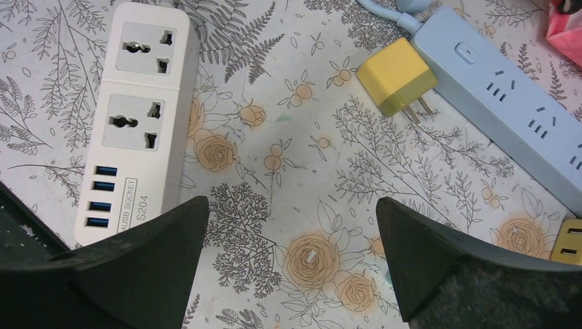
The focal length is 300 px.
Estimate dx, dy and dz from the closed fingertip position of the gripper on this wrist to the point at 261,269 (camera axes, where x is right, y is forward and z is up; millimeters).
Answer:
(-22, 63, -55)

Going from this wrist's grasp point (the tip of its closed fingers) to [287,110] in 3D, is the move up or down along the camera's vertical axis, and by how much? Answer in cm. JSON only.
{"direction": "up", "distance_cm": 6.3}

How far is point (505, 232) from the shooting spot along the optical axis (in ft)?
0.78

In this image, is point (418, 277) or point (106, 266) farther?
point (418, 277)

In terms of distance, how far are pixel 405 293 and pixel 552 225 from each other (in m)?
0.21

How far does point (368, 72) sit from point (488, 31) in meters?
0.13

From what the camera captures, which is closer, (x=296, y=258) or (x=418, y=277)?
(x=418, y=277)

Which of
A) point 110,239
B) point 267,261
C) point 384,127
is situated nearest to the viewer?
point 110,239

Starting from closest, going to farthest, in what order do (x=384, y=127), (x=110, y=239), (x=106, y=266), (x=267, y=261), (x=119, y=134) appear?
(x=106, y=266) < (x=110, y=239) < (x=119, y=134) < (x=267, y=261) < (x=384, y=127)

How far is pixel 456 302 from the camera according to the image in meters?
0.08

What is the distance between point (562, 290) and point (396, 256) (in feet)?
0.25

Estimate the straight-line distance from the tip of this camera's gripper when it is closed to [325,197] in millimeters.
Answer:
79

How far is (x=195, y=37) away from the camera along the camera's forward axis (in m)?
0.21

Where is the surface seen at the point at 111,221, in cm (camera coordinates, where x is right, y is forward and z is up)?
(-10.9, 17.6, -3.2)

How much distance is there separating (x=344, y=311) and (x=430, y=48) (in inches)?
8.02

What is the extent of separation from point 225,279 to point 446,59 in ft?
0.74

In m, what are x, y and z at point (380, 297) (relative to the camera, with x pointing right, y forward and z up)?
(0.065, 0.220, -0.097)

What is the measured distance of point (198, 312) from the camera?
0.20m

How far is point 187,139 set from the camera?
217 mm

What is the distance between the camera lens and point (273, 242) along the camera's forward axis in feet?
0.71

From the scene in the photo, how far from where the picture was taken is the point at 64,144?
206 millimetres

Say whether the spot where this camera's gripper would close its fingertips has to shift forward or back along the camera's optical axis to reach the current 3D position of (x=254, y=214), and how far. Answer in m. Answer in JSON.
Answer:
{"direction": "forward", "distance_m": 0.067}

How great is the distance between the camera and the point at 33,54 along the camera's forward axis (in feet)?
0.69

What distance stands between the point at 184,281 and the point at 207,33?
7.32 inches

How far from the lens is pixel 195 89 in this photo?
0.728 feet

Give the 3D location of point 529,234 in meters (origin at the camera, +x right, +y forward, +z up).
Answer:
(0.193, 0.240, -0.055)

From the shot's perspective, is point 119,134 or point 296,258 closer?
point 119,134
